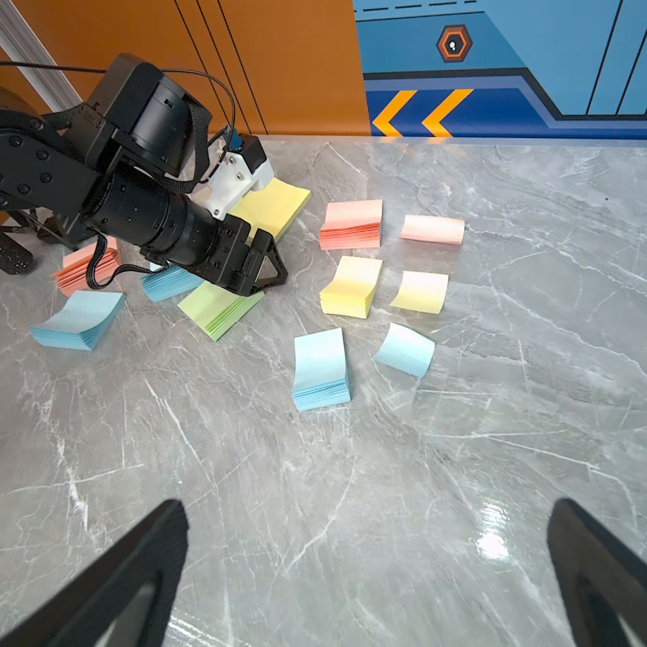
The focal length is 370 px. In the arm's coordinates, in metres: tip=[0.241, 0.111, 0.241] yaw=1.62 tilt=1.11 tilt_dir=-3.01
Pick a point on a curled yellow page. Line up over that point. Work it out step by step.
Curled yellow page: at (421, 294)
Going straight down, the gripper lands at: (419, 575)
Gap right in the image ≈ 0.020 m
Gap up in the image ≈ 0.243 m
Image right, in the arm's axes = (cos(yaw), sin(yaw)) = (cos(1.62), sin(1.62)) = (-0.049, 0.999)
Image up, in the arm's axes = (-sin(yaw), cos(yaw)) = (-0.999, -0.049)
Move = gap right × image right + gap up × image up = 0.020 × (-0.049, 0.999) + 0.243 × (-0.999, -0.049) = (-0.244, 0.008) m
New position = tip + move = (0.241, 0.111) + (-0.244, 0.008) = (-0.003, 0.119) m
Length of the move = √((-0.244)² + 0.008²) = 0.244 m
Lined up already (within 0.02 m)? 0.244 ≥ 0.02, so no
